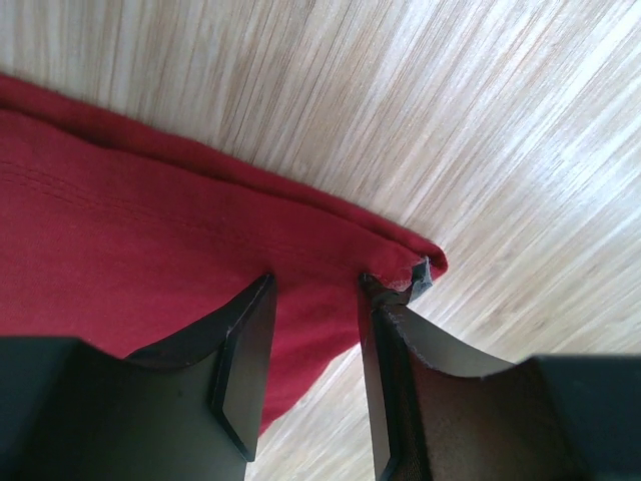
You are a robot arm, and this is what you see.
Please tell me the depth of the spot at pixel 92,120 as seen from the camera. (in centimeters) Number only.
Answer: 10.5
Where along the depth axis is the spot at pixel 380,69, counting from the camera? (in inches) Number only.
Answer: 4.1
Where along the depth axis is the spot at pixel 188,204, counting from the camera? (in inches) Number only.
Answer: 4.9
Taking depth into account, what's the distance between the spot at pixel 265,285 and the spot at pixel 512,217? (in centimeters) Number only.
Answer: 9.3
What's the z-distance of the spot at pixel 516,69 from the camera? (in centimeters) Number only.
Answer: 10.8
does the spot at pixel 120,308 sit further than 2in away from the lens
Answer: yes
